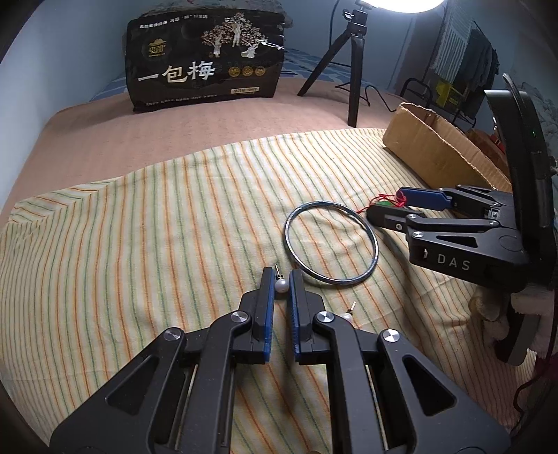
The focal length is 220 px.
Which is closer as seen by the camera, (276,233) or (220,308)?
(220,308)

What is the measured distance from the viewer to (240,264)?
0.122m

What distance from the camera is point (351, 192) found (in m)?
0.181

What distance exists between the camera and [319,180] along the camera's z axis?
0.183 m

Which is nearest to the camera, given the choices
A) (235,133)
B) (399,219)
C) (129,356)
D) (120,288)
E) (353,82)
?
(129,356)

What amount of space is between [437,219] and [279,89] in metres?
0.355

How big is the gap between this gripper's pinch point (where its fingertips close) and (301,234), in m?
0.032

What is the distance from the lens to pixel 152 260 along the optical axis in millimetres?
111

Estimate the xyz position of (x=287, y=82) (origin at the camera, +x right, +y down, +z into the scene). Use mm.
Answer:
(17, -291, 389)

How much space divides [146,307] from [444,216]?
10.74 inches

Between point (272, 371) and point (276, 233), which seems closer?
point (272, 371)

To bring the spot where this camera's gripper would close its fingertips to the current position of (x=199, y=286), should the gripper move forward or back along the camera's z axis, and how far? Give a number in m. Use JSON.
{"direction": "back", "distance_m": 0.022}

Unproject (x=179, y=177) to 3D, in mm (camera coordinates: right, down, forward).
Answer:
(-80, -34, 157)

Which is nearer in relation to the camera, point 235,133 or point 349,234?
point 349,234

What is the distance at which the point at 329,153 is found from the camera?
8.44 inches

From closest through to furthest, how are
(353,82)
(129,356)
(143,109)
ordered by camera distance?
(129,356)
(143,109)
(353,82)

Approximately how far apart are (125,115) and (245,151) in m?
0.214

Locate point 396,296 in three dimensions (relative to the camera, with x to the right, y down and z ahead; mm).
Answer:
(78, 51, 122)

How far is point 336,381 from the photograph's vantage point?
4.9 cm

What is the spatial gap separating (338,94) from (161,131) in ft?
1.186

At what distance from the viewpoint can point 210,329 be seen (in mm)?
69

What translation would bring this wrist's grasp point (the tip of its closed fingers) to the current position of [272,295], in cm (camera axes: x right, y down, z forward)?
(-0.3, 0.0, -3.5)

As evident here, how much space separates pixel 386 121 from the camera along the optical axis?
13.58 inches

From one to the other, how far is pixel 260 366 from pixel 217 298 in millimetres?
43

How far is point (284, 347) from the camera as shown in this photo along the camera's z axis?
0.097 m

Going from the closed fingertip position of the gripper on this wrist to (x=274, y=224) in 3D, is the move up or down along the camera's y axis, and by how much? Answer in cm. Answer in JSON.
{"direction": "up", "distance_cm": 3.2}

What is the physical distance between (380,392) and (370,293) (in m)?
0.077
